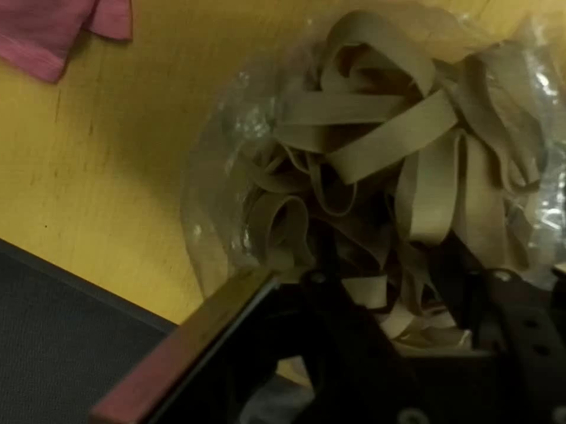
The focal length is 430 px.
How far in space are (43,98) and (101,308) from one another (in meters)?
0.21

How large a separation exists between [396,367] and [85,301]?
44.6cm

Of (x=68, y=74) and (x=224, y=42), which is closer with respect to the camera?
(x=224, y=42)

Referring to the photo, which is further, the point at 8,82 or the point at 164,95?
the point at 8,82

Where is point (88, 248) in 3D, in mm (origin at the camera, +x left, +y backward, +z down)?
(184, -424, 35)

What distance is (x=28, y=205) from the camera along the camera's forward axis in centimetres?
41.9

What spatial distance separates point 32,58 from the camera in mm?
327

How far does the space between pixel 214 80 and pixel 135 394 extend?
0.865 feet

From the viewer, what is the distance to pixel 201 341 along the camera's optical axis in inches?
3.84

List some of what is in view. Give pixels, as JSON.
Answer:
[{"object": "clear plastic bag", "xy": [552, 206]}]

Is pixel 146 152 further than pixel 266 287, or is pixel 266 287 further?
pixel 146 152

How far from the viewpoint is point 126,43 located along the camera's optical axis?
0.32m

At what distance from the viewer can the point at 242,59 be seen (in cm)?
30.0

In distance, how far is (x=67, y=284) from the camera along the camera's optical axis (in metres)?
0.46

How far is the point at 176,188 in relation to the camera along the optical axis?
363mm

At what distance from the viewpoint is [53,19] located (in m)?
0.30

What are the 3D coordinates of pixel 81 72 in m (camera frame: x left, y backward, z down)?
(0.153, -0.340, -0.106)

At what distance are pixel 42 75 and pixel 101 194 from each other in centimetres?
10.3
